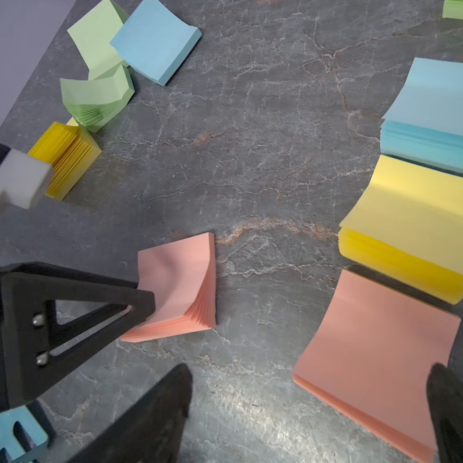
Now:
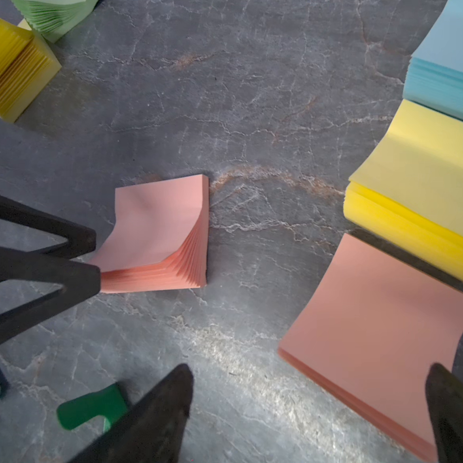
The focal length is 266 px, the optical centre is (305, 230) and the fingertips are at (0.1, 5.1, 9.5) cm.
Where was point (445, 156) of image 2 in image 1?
[419, 198]
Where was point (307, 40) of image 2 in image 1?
[300, 113]
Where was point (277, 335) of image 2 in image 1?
[292, 365]
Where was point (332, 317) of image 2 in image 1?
[339, 344]
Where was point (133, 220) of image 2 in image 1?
[156, 275]
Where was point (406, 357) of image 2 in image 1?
[406, 373]
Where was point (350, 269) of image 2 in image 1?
[350, 300]
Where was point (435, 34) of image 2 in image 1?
[402, 100]
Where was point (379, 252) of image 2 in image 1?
[373, 283]
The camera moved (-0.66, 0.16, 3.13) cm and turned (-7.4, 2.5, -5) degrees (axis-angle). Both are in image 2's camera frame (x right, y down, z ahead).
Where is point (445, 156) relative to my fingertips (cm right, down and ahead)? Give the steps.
Match in image 1: (419, 198)
Lens distortion: small
Without the rotation = (419, 198) rotated by (7.4, -2.5, 5) degrees = (412, 173)
Shift in x = 412 - 445 = -33 px
Pixels from centre = 412 - 305 = 107 px
Depth = (focal length * move right - pixels from centre * move ahead) / shift = (266 * (-0.66) - 107 * 3.13) / (-33) = (-175.56 - 334.91) / (-33) = -510.47 / (-33) = 15.5 cm
Right of the camera ≈ 8.1 cm
Down from the camera ≈ -4.0 cm
From the fingertips = (right, down, depth) - fingertips = (8.1, -4.0, 15.5) - (0.1, 5.1, 9.5) = (8.0, -9.1, 6.0) cm
Between the fingers? no
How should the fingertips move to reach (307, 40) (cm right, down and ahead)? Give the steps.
Match in image 1: (300, 113)
Lens distortion: small, but non-square pixels can throw off triangulation
Depth by eye ≈ 20.1 cm
Right of the camera ≈ 0.1 cm
Down from the camera ≈ -13.4 cm
From the fingertips = (right, down, depth) - fingertips = (0.1, -13.4, 20.1) - (0.1, 5.1, 9.5) = (0.0, -18.5, 10.6) cm
Between the fingers? no
